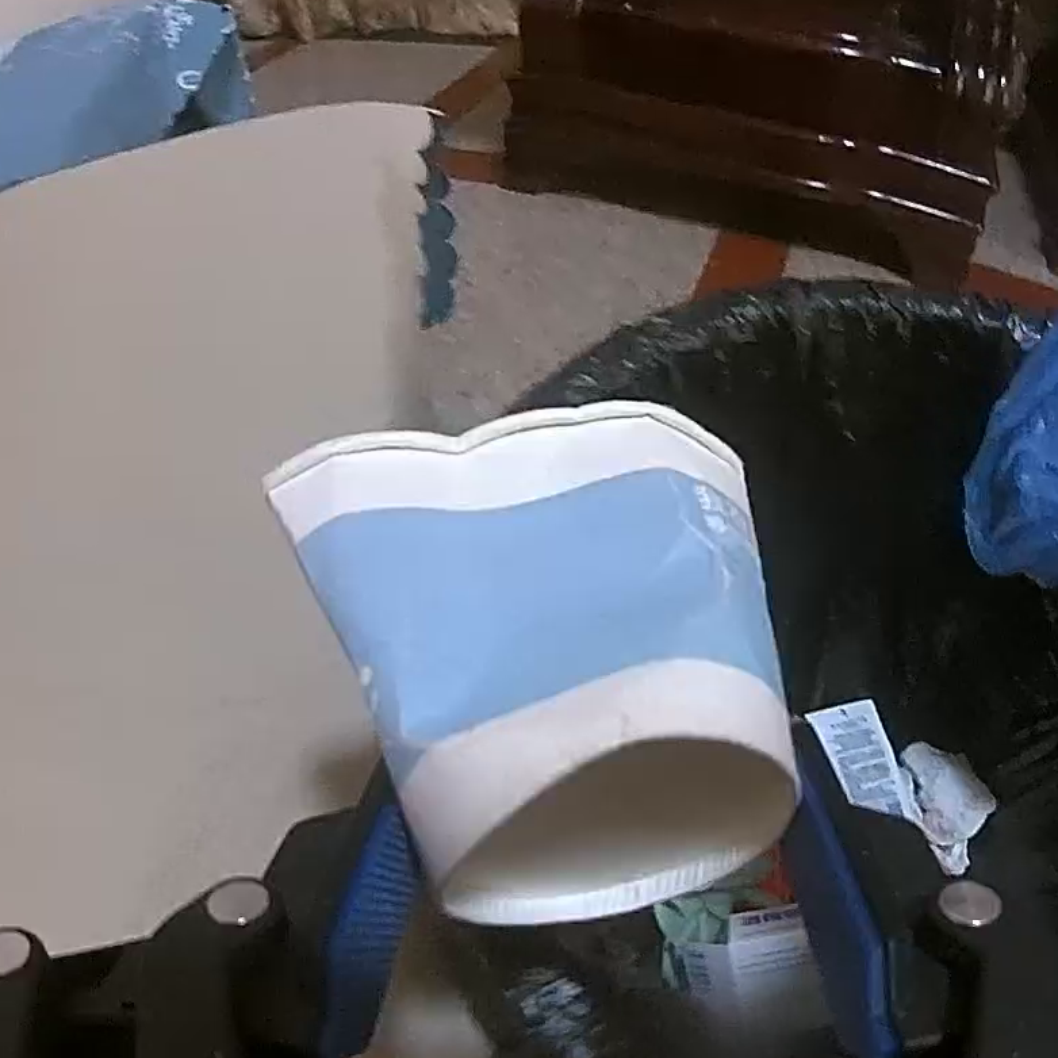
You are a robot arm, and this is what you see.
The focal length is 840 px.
depth reading for the paper cup	4.3 inches.
estimated width of the paper cup	2.2 inches.
